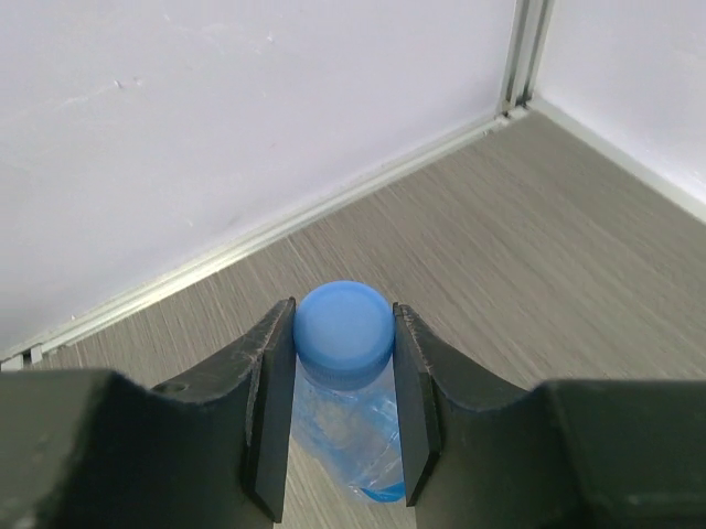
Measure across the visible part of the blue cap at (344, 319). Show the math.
Actual size: about 3.3 cm
Endpoints: (344, 281), (344, 389)
Size in pixels = 389 - 281 = 108 px
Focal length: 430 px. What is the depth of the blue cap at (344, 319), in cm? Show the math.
Depth = focal length * actual size / size in pixels = 430 * 3.3 / 108 = 13.1 cm
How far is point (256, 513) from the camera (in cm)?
8.5
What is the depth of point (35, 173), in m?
0.36
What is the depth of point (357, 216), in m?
0.45
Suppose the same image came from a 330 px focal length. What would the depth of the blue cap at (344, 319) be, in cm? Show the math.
Depth = focal length * actual size / size in pixels = 330 * 3.3 / 108 = 10.1 cm
